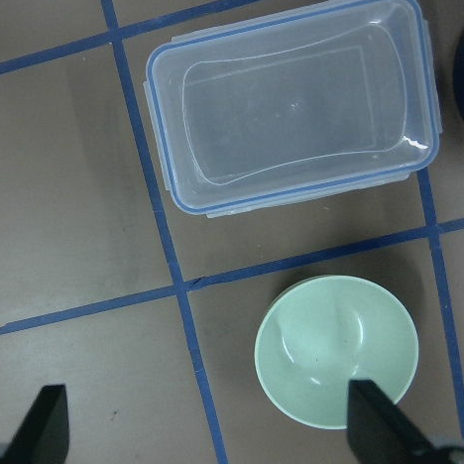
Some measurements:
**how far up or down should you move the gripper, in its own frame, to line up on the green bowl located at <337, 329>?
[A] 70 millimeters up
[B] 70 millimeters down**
[B] 70 millimeters down

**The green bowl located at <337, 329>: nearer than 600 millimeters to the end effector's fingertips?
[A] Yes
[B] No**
[A] Yes

